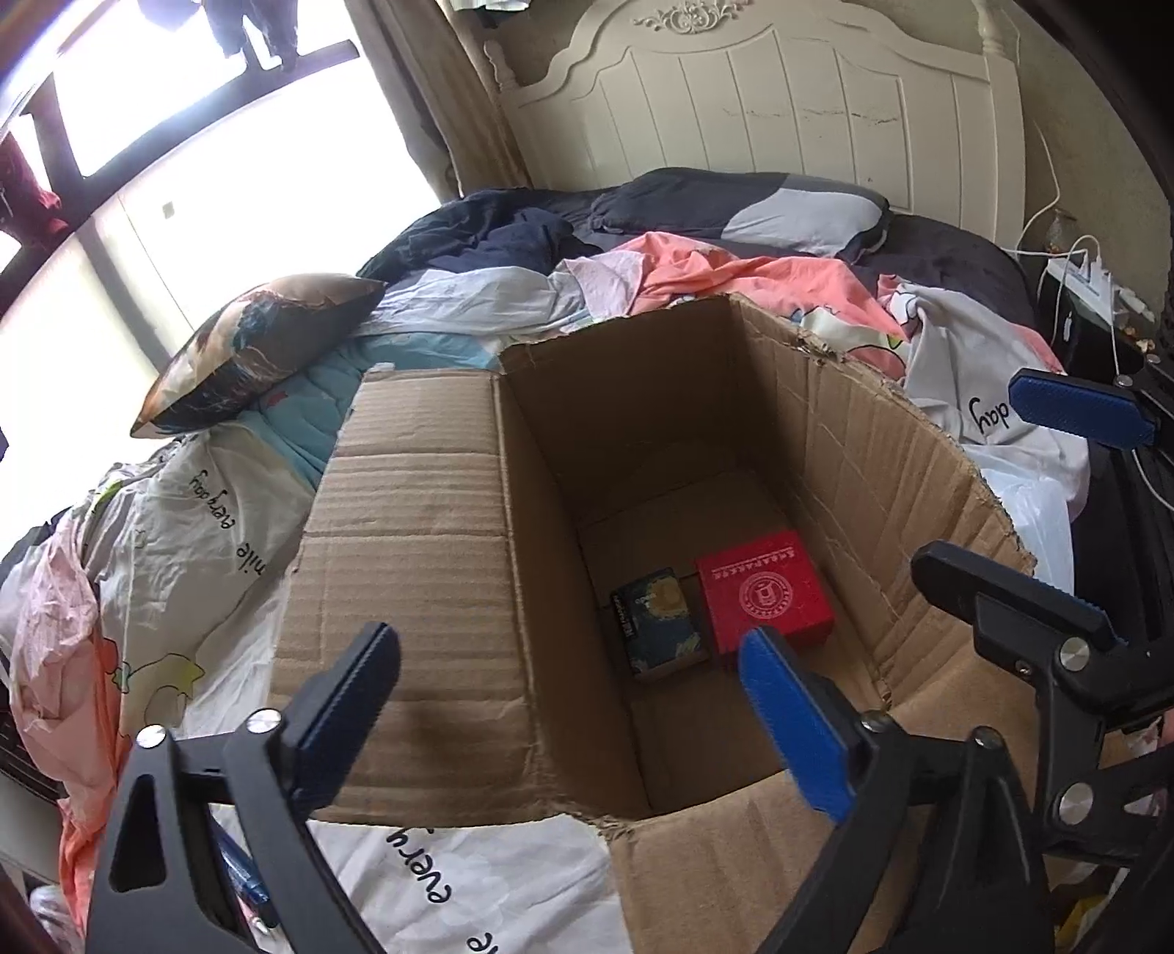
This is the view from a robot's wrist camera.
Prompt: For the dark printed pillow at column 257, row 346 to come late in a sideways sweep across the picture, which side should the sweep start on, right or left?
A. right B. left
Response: A.

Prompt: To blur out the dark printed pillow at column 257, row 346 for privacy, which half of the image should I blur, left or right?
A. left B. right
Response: A.

